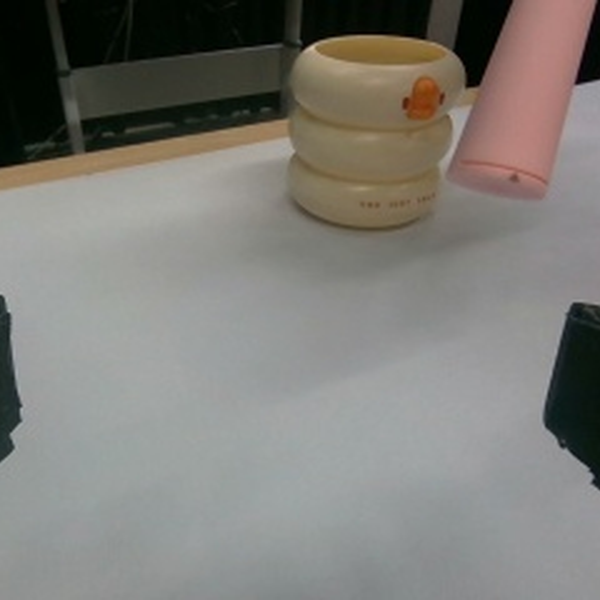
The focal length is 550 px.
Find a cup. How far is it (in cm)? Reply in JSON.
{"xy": [376, 83], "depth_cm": 29.4}
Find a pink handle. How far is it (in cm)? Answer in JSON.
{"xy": [548, 38], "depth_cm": 19.0}
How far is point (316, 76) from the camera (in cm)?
31.2
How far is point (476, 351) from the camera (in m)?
0.26
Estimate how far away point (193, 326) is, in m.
0.27
